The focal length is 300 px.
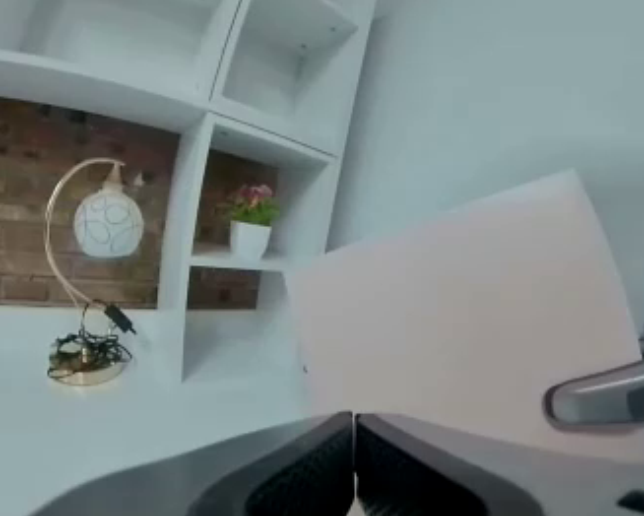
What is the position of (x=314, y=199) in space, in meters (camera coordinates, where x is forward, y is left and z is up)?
(0.670, 0.018, 0.132)

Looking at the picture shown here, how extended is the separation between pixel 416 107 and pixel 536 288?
0.69 metres

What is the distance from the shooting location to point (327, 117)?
0.67 metres

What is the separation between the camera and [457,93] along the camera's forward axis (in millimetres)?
625

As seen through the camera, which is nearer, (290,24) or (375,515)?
(375,515)

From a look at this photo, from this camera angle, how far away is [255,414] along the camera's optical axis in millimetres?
490

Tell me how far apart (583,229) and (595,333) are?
70mm

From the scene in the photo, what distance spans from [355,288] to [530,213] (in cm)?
13.4

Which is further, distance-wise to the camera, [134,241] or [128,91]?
[134,241]

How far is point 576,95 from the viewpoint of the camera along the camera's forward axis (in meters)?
0.43

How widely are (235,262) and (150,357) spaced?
1.004 ft

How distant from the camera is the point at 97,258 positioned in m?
0.65

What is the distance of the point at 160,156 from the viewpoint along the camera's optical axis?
0.70 meters

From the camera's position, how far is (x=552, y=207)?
0.550 ft

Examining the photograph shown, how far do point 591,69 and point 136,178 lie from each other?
3.401 ft

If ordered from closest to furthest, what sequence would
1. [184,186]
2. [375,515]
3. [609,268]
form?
[375,515], [609,268], [184,186]

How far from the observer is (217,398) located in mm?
510

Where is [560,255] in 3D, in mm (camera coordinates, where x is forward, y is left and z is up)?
(161, -156, 4)

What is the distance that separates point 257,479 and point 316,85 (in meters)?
0.82

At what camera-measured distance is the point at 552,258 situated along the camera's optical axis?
6.42 inches

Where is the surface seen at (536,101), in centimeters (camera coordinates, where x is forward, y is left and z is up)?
(48.9, -43.6, 33.2)

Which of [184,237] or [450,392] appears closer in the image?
[450,392]

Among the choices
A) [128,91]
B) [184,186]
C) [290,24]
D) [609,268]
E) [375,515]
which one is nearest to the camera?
[375,515]
